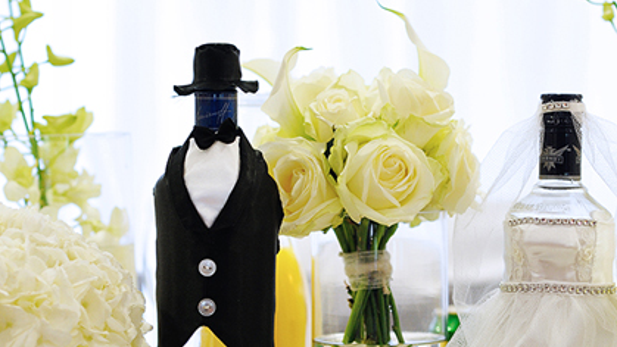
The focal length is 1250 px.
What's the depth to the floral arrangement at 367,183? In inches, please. 35.3 in
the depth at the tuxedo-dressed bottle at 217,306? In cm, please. 87.5 cm
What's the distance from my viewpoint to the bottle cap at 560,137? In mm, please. 924 mm
